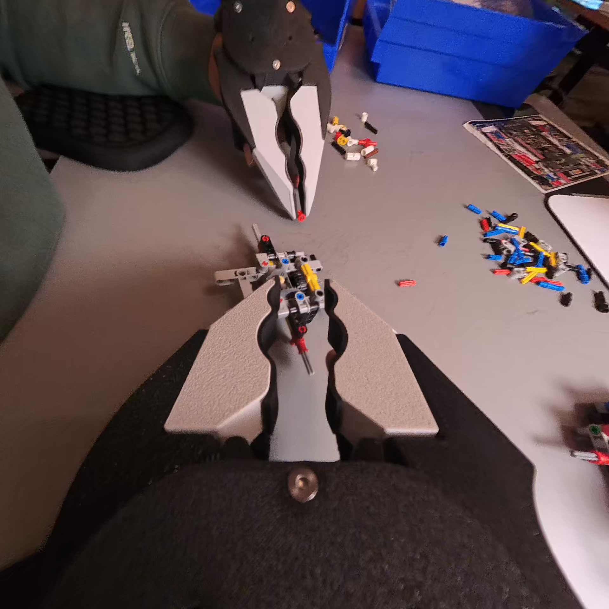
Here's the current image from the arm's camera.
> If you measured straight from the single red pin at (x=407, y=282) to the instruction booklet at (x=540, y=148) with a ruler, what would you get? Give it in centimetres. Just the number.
39.2
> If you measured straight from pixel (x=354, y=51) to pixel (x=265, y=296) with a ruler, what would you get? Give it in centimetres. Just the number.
61.4
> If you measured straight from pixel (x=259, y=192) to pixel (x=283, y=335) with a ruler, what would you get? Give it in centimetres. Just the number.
15.9
